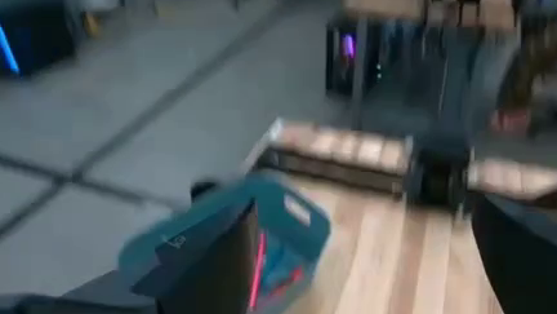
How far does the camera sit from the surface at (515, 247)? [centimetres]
8.1cm

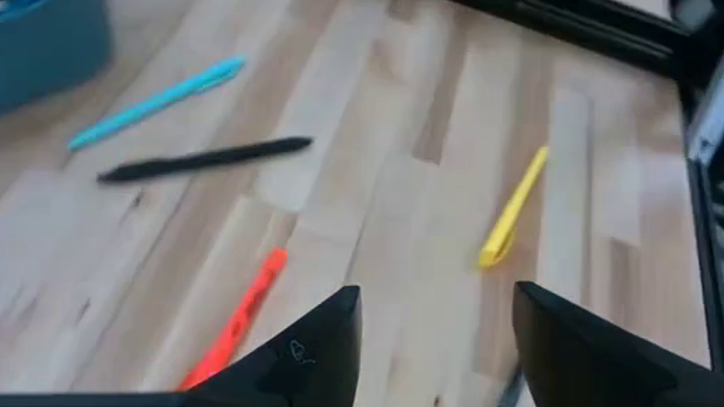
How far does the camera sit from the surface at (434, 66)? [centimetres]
42.5cm

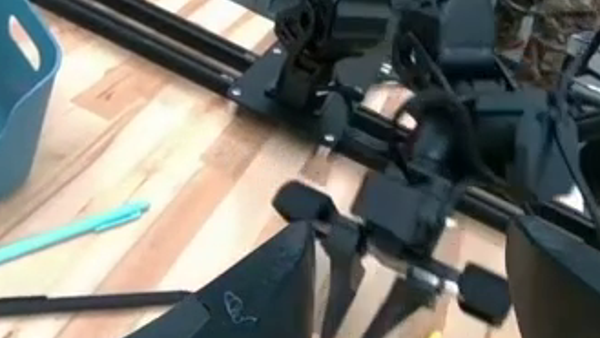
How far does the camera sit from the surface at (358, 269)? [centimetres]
43.1cm

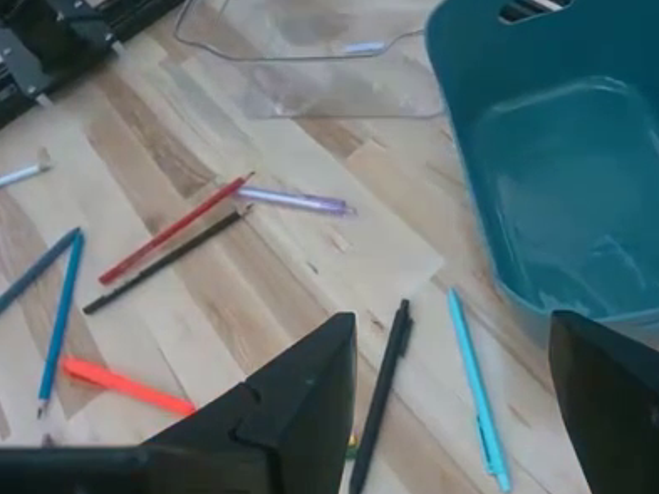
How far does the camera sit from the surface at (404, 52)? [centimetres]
54.8cm

